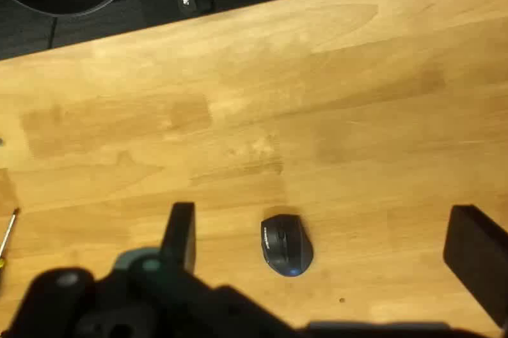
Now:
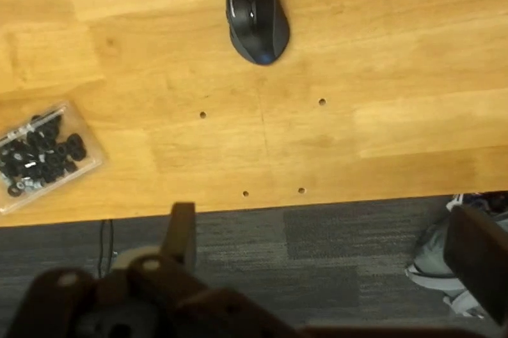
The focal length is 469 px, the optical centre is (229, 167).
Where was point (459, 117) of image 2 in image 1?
[457, 310]
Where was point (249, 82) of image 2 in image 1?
[279, 286]
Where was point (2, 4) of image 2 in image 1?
[69, 231]
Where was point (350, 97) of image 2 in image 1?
[366, 296]
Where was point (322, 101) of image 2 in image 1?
[341, 300]
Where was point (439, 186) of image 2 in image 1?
out of view
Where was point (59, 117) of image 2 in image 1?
hidden
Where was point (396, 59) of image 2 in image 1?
[403, 269]
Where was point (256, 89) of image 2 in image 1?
[286, 291]
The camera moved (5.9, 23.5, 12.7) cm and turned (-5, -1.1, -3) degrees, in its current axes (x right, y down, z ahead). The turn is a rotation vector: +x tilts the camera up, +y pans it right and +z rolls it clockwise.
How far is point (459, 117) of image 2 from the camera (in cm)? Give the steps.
Same point in image 1: (457, 310)
Lens distortion: small
Without the rotation = (457, 310) rotated by (5, 1.1, 3) degrees = (456, 279)
Parallax in y = 279 - 117 = 162 px
Pixels from centre = 279 - 167 = 112 px
Depth = (focal length * move down - pixels from centre * move ahead) / parallax = (469 * 23.5 - 112 * 12.7) / 162 = (11021.5 - 1422.4) / 162 = 9599.1 / 162 = 59.3 cm
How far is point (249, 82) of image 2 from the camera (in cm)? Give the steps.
Same point in image 1: (279, 286)
Lens distortion: small
Without the rotation = (279, 286) rotated by (5, 1.1, 3) degrees = (282, 246)
Parallax in y = 246 - 82 = 164 px
Pixels from centre = 246 - 167 = 79 px
Depth = (focal length * move down - pixels from centre * move ahead) / parallax = (469 * 23.5 - 79 * 12.7) / 164 = (11021.5 - 1003.3) / 164 = 10018.2 / 164 = 61.1 cm
